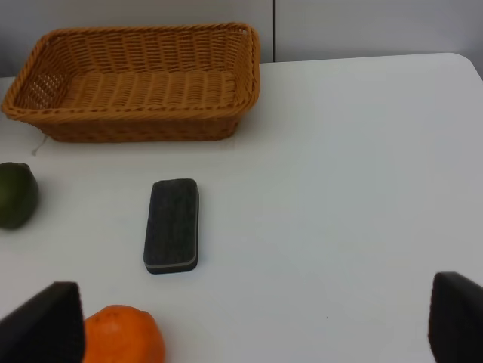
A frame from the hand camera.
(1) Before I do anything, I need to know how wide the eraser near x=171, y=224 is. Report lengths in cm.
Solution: 5.0 cm
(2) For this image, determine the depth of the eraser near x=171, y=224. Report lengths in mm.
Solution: 450 mm
